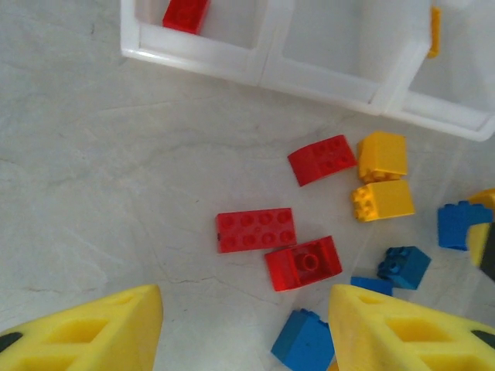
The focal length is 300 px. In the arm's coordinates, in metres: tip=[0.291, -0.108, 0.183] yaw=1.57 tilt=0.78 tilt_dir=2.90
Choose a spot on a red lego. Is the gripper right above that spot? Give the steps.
Red lego: at (186, 13)
Going straight down, the gripper lands at: (198, 288)
Offset right in the picture ≈ -0.023 m
Offset up in the picture ≈ 0.240 m
Picture right, in the arm's axes = (cos(yaw), sin(yaw)) = (cos(1.57), sin(1.57)) = (0.001, 1.000)
Picture up, in the arm's axes = (-sin(yaw), cos(yaw)) = (-1.000, 0.001)
Move = offset right × picture right + offset up × picture up = -0.023 × (0.001, 1.000) + 0.240 × (-1.000, 0.001) = (-0.240, -0.023) m
Goal = tip + move = (0.291, -0.108) + (-0.240, -0.023) = (0.051, -0.131) m
Length of the move = √((-0.240)² + (-0.023)²) = 0.241 m
Lined up (within 0.02 m)? 0.241 ≥ 0.02, so no
